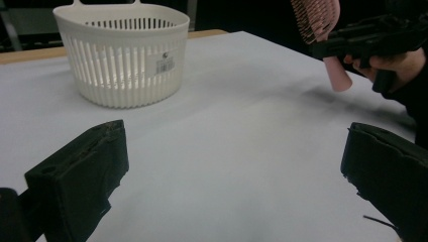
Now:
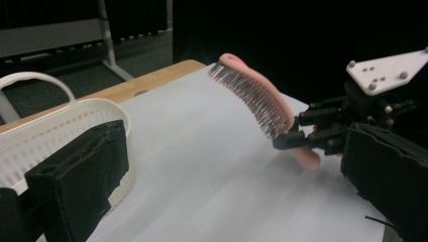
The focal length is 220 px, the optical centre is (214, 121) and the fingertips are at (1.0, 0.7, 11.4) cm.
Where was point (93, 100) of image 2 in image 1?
[154, 7]
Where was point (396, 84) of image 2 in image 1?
out of view
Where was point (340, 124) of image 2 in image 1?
[378, 33]
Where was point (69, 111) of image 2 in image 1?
[133, 10]
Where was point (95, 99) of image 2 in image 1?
[156, 6]
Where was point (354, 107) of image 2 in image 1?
[393, 16]
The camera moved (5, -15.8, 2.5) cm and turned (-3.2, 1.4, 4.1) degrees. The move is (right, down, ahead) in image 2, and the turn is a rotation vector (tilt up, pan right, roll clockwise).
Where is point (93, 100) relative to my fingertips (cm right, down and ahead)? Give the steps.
Same point in image 1: (154, 7)
Lens distortion: small
With the camera's turn undone = (154, 7) rotated by (3.2, -1.4, -4.1) degrees = (137, -5)
Disparity in y = -5 − 100 = -105 px
Pixels from centre = -5 − 121 = -126 px
Depth = (focal length × move down − pixels from centre × move ahead) ÷ disparity = (220 × (-15.8) − (-126) × 2.5) ÷ (-105) = (-3476 − (-315)) ÷ (-105) = -3161 ÷ (-105) = 30.1 cm
Right of the camera = (x − centre x) × depth ÷ focal length = (93 − 214) × 30.1 ÷ 220 = -16.6 cm
Down from the camera = (y − centre y) × depth ÷ focal length = (100 − 121) × 30.1 ÷ 220 = -2.9 cm
Offset = (right, down, depth) − fingertips = (-16.6, -2.9, 30.1) − (1.0, 0.7, 11.4) = (-17.6, -3.6, 18.7) cm
Would the fingertips close on that exact spot? no
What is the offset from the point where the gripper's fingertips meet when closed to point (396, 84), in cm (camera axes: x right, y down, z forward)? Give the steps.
Same point in image 1: out of view, so can't triangulate
Depth ≈ 22.1 cm
Right of the camera ≈ 18.5 cm
Down from the camera ≈ -3.8 cm
Offset = (right, down, depth) − fingertips = (18.5, -3.8, 22.1) − (1.0, 0.7, 11.4) = (17.5, -4.5, 10.7) cm
Would the fingertips close on that exact spot? no
